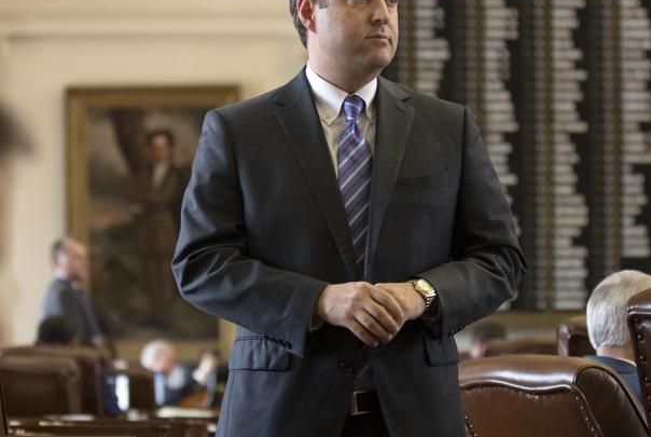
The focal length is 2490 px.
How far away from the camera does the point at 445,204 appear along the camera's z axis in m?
5.47

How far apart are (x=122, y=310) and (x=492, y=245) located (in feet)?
44.1

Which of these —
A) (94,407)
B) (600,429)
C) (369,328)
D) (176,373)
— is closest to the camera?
(369,328)

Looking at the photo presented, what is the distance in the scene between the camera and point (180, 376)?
1788 cm

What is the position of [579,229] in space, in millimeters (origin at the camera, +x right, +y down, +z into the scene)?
(1836, 78, 18027)

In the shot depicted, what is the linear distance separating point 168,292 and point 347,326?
1397 cm

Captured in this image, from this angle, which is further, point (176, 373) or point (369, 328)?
point (176, 373)

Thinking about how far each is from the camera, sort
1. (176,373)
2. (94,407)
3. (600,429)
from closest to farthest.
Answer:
(600,429) → (94,407) → (176,373)

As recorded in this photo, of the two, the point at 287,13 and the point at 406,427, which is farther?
the point at 287,13

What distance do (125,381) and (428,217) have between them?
897 cm

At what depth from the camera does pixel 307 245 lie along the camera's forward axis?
529 cm

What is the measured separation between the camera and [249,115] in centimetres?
551

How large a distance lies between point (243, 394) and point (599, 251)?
1298 cm

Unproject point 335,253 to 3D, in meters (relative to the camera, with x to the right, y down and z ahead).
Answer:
(0.02, 0.07, 5.31)

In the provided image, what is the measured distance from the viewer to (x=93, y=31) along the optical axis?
19.0 m

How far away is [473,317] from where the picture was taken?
5306 mm

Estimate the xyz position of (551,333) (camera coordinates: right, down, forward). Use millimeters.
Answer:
(1673, 854, 18476)

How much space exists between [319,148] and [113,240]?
1349 centimetres

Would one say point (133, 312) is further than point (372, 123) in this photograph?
Yes

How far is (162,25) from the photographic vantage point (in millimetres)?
18980

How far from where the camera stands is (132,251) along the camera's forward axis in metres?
18.8

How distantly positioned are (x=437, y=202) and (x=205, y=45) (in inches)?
544

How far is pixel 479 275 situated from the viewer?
530cm
